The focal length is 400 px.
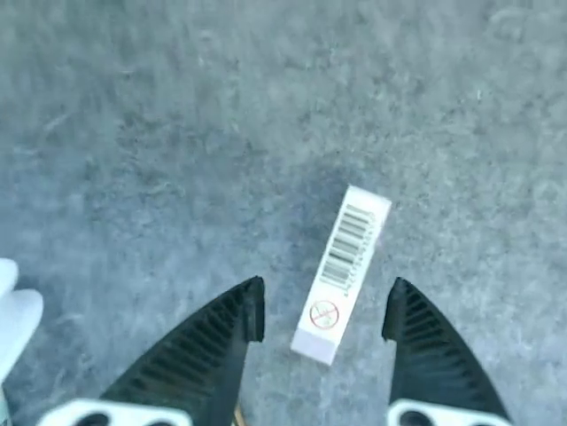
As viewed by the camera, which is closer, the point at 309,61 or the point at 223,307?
the point at 223,307

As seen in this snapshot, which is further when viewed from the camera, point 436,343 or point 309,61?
point 309,61

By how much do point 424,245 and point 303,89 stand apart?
73mm

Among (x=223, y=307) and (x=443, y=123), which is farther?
(x=443, y=123)

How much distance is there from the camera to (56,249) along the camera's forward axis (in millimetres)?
159

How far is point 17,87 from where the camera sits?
156mm

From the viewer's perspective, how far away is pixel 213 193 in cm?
15.3

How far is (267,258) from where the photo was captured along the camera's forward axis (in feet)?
0.501

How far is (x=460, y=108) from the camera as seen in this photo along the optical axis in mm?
144

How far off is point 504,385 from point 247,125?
0.447ft

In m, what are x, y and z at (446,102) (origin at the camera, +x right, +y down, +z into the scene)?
(0.054, -0.040, 0.144)

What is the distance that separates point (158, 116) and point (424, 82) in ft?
0.327

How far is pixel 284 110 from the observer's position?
14.9 centimetres

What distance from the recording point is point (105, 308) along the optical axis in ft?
0.522

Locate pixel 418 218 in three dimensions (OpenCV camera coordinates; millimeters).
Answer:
(46, 2, 148)

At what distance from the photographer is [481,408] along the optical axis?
77 millimetres

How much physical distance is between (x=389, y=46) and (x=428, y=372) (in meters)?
0.111

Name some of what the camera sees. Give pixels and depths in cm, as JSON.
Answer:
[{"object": "eraser", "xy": [343, 266], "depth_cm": 13.4}]
